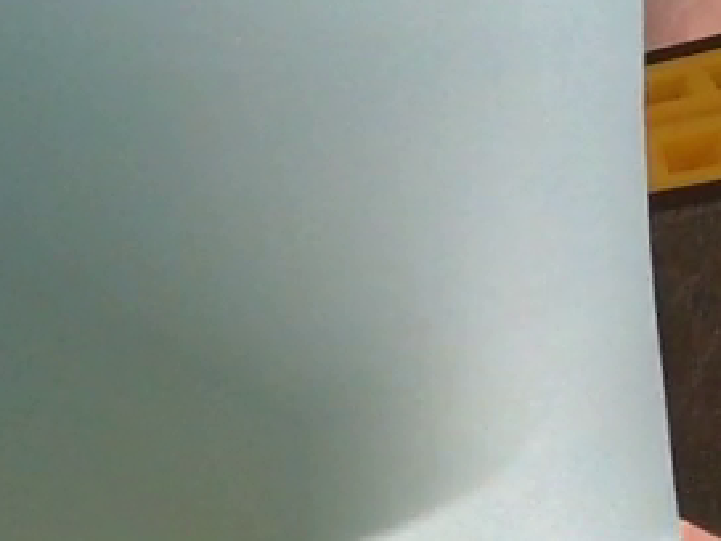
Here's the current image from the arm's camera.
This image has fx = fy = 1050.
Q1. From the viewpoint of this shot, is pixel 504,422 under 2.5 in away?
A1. No

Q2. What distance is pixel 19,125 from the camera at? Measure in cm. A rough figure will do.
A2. 7 cm

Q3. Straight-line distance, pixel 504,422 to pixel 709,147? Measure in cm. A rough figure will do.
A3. 5 cm

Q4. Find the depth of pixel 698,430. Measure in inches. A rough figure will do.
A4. 5 in

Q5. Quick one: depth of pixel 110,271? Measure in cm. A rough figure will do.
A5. 8 cm

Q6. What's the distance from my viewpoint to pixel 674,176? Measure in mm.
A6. 120 mm

